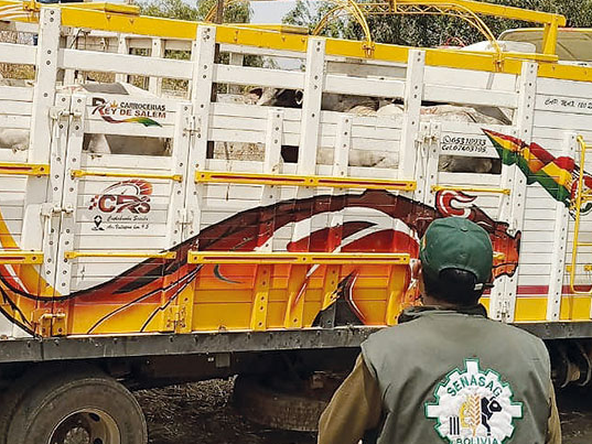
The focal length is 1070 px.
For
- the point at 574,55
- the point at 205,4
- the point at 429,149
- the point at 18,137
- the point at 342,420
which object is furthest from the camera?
the point at 205,4

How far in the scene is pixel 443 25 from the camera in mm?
19309

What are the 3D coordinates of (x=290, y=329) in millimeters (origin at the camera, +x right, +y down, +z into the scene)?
(-38, 636, 6355)

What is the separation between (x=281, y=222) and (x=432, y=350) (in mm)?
3356

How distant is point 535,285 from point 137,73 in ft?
10.8

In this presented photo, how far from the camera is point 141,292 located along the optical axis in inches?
228

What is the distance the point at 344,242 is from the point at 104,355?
1.63 metres

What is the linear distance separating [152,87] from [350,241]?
1597mm

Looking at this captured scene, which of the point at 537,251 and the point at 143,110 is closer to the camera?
the point at 143,110

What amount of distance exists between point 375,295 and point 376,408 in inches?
151

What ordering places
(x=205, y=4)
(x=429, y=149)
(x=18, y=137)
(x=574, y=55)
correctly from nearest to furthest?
(x=18, y=137) < (x=429, y=149) < (x=574, y=55) < (x=205, y=4)

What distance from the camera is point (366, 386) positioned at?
2.89 m

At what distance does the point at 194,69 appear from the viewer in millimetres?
5798

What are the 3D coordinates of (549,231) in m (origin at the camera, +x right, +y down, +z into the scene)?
(1.70, 0.06, 7.43)

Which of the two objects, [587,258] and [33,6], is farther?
[587,258]

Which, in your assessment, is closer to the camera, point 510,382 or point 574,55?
point 510,382

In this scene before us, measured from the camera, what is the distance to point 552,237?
745cm

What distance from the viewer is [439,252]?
2.93m

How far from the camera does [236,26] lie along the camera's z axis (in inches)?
234

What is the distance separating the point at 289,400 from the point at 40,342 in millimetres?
1971

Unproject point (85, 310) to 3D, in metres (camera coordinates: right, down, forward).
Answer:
(-1.12, 0.47, 5.62)

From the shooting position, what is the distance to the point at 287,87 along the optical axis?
6.11 metres

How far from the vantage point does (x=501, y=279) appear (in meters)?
7.20
